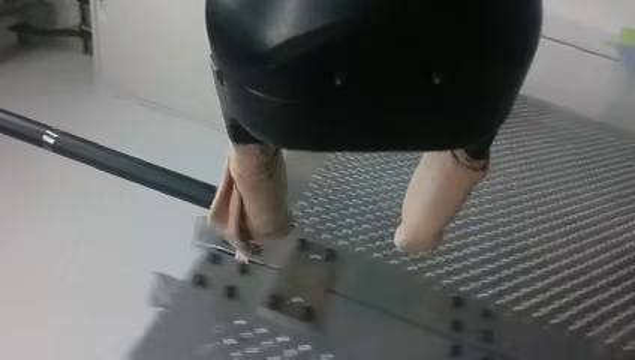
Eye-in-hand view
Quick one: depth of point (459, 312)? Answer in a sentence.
The distance between the camera and point (459, 312) comes out to 45.5 centimeters.
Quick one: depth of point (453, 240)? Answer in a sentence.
The distance between the camera and point (453, 240) comes out to 54.5 centimeters.
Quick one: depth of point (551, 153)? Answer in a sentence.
The distance between the camera and point (551, 153) comes out to 81.3 centimeters.
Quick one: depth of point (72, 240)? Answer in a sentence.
The distance between the camera and point (72, 240) comes out to 132.3 centimeters.
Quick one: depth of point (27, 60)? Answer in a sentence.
The distance between the camera and point (27, 60) comes out to 195.6 centimeters.
